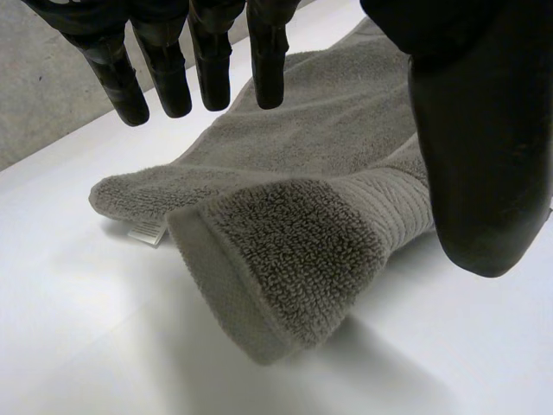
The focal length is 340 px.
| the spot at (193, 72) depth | 696 mm |
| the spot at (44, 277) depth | 310 mm |
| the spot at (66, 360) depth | 242 mm |
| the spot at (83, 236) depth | 342 mm |
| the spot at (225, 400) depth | 204 mm |
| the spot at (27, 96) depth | 579 mm |
